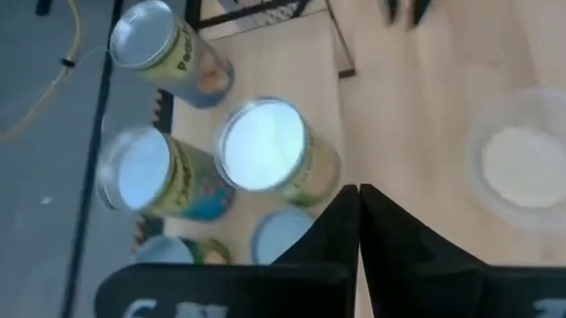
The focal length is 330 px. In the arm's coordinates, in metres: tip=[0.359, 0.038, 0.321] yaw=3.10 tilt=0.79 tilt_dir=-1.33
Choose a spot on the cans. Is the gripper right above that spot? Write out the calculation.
Cans: at (268, 151)
Going straight down, the gripper lands at: (408, 256)
Gap right in the image ≈ -0.071 m
Gap up in the image ≈ 0.052 m
Image right, in the arm's axes = (cos(yaw), sin(yaw)) = (cos(3.10), sin(3.10)) = (-0.999, 0.042)
Image up, in the arm's axes = (-sin(yaw), cos(yaw)) = (-0.042, -0.999)
Move = gap right * image right + gap up * image up = -0.071 * (-0.999, 0.042) + 0.052 * (-0.042, -0.999) = (0.069, -0.055) m
New position = tip + move = (0.359, 0.038) + (0.069, -0.055) = (0.428, -0.017) m
Distance to move = sqrt(0.069^2 + (-0.055)^2) = 0.088 m
Lined up (within 0.02 m)? 0.088 >= 0.02, so no
